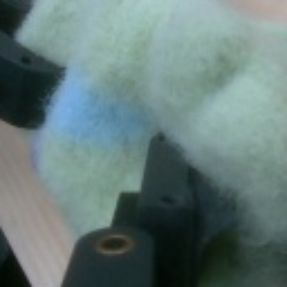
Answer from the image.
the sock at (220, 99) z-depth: 8.1 centimeters
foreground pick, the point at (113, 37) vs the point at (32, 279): the point at (113, 37)
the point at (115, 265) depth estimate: 6.5 centimeters
